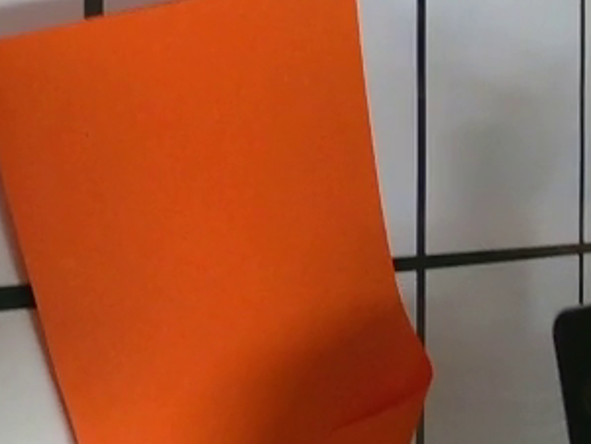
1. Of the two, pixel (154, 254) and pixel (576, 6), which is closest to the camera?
pixel (154, 254)
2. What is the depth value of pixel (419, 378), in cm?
19.9 centimeters
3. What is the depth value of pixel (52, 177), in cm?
11.8 centimeters
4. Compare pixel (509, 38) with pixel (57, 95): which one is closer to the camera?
pixel (57, 95)
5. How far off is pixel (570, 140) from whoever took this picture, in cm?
27.1 centimeters
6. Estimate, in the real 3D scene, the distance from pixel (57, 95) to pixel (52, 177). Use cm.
1.3 centimeters
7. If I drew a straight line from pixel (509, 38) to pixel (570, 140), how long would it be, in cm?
5.1 centimeters
